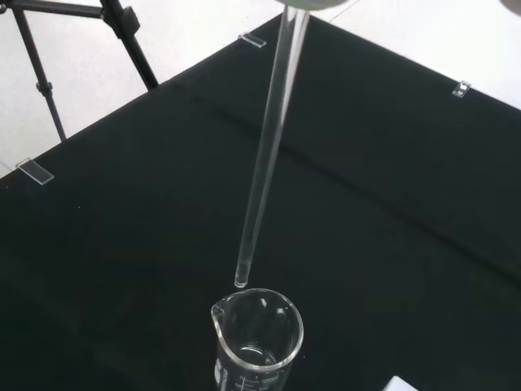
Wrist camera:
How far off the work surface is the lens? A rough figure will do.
0.45 m
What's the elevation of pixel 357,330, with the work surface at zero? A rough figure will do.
0.00 m
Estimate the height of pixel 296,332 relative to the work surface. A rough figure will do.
0.09 m
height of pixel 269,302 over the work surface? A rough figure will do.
0.09 m
